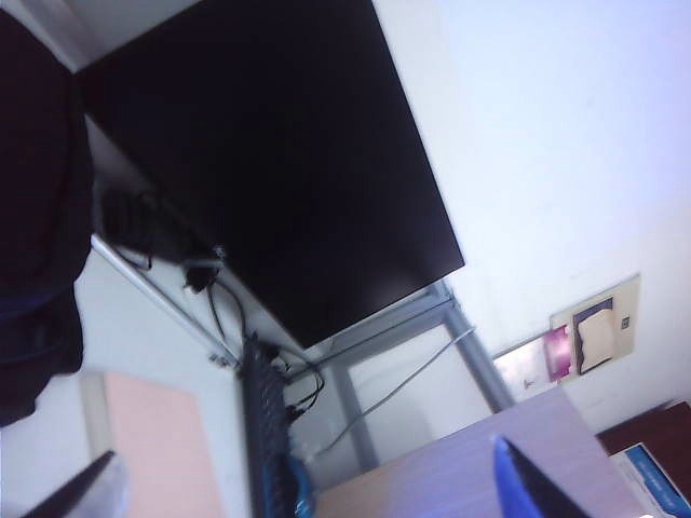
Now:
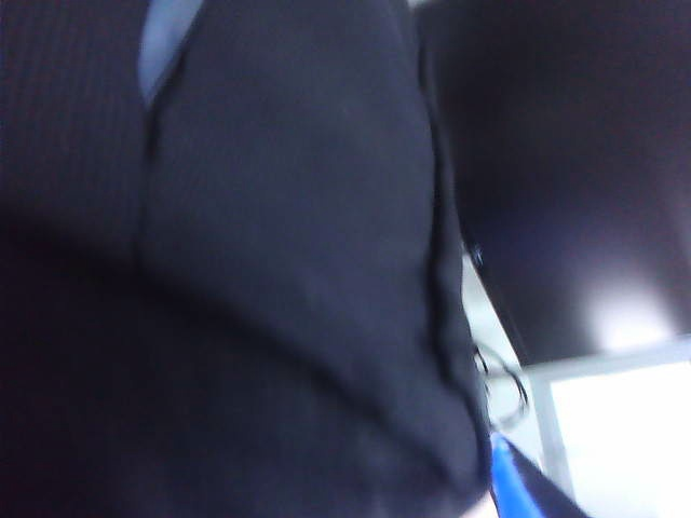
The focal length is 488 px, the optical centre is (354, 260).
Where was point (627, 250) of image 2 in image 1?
[331, 228]
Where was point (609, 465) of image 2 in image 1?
[397, 418]
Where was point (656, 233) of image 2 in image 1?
[344, 211]
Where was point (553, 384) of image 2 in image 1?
[349, 367]
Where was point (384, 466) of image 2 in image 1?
out of view
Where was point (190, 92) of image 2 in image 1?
out of view
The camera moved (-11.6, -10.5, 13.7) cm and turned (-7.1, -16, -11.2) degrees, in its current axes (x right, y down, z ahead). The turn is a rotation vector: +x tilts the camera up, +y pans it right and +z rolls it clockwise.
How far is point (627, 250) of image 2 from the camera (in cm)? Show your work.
In image 1: (331, 228)
Lens distortion: small
Corrected for the turn = (331, 228) rotated by (7.1, 16, 11.2) degrees = (483, 174)
Shift in x = 483 - 627 = -144 px
Pixels from centre = 483 - 354 = 129 px
Depth = (focal length × move right - pixels from centre × move ahead) / shift = (488 × (-11.6) - 129 × 13.7) / (-144) = (-5660.8 - 1767.3) / (-144) = -7428.1 / (-144) = 51.6 cm
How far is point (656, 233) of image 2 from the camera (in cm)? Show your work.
In image 1: (344, 211)
Lens distortion: small
Corrected for the turn = (344, 211) rotated by (7.1, 16, 11.2) degrees = (500, 159)
Shift in x = 500 - 656 = -156 px
Pixels from centre = 500 - 354 = 146 px
Depth = (focal length × move right - pixels from centre × move ahead) / shift = (488 × (-11.6) - 146 × 13.7) / (-156) = (-5660.8 - 2000.2) / (-156) = -7661 / (-156) = 49.1 cm
